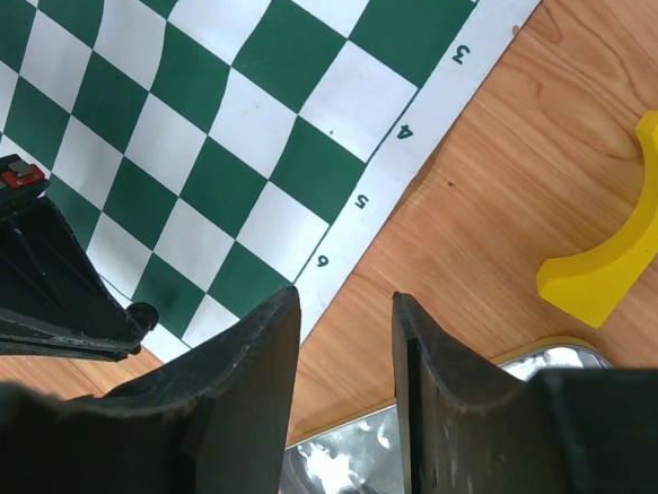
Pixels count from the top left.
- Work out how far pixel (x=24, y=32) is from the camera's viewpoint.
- 25.7 cm
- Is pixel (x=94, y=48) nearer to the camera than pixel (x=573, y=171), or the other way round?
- pixel (x=573, y=171)
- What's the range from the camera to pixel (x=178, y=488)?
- 6.2 cm
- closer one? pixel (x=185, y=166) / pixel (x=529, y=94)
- pixel (x=529, y=94)
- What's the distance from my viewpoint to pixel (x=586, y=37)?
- 16.7 cm
